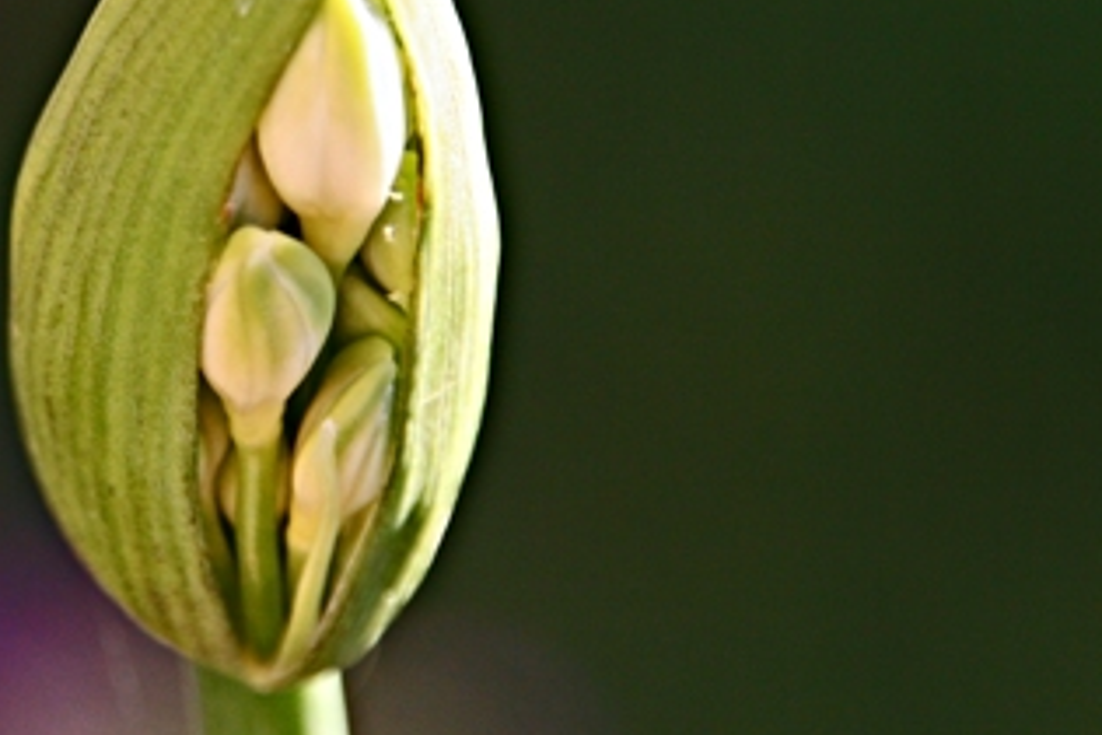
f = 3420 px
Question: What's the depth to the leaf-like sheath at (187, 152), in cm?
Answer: about 16.1 centimetres

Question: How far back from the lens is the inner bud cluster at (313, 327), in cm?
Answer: about 16.2 centimetres

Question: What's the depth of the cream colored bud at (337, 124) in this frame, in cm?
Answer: about 15.8 centimetres

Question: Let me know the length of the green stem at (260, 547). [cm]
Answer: about 1.0 centimetres

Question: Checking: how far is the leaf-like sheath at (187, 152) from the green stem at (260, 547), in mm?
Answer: about 21 millimetres

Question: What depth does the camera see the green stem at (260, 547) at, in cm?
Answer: about 16.8 centimetres

